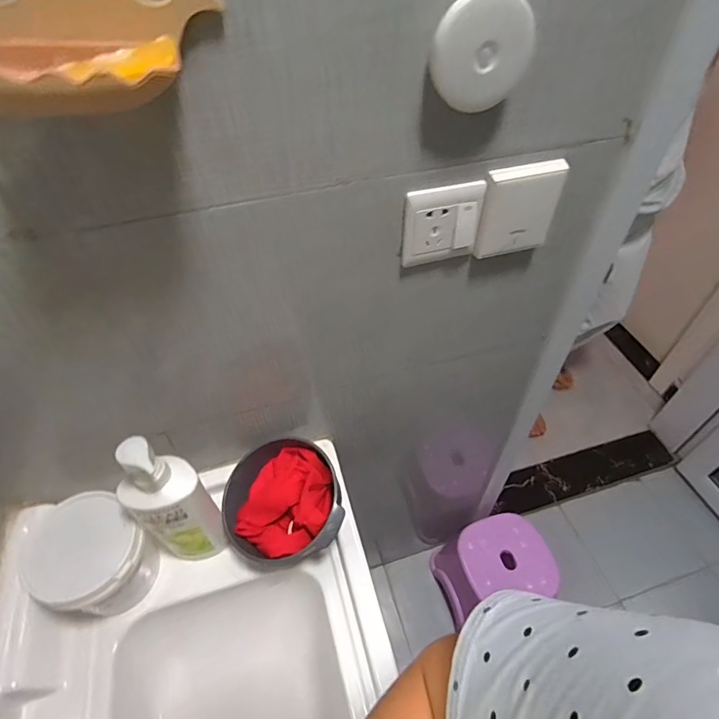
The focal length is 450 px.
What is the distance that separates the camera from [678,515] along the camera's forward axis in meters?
1.42

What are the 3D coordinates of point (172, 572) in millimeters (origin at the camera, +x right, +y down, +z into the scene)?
(-265, 301, 634)

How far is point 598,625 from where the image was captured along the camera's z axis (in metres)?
0.19

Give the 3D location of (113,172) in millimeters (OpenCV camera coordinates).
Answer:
(-191, -145, 350)

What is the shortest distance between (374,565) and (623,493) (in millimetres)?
849

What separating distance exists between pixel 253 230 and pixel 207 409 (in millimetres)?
285

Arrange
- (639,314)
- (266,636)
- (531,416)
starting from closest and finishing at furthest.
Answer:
(266,636), (531,416), (639,314)

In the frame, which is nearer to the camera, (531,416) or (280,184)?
(280,184)

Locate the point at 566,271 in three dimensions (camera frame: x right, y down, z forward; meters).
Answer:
(0.273, -0.115, 0.592)

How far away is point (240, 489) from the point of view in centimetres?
63.9

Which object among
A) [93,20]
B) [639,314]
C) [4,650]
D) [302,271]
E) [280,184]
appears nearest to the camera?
[93,20]

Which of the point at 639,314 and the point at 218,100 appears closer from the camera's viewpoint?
the point at 218,100

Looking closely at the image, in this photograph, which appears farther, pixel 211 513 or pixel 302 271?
pixel 211 513

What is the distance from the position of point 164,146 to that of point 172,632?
628 millimetres

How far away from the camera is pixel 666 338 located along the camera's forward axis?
1.74 metres

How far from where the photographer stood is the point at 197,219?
0.40 metres

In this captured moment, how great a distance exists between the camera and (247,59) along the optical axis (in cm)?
32.3

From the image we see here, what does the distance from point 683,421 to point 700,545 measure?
0.38 m

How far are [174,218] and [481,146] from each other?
29.0cm

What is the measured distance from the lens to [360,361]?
616 millimetres

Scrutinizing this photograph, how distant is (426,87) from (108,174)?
264 millimetres

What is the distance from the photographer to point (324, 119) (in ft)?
1.21

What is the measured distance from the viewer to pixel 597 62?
40.6cm
